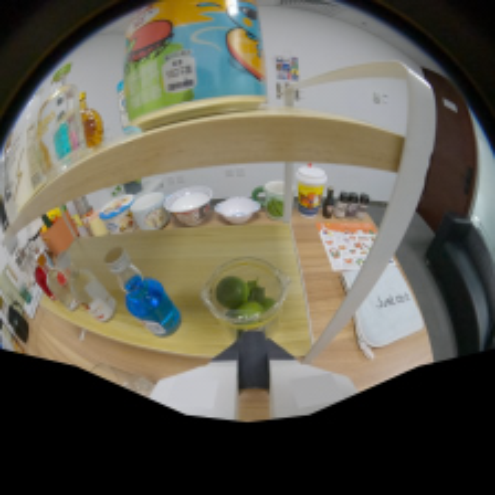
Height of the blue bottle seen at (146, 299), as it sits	99 mm
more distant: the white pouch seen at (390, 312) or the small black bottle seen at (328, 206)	the small black bottle
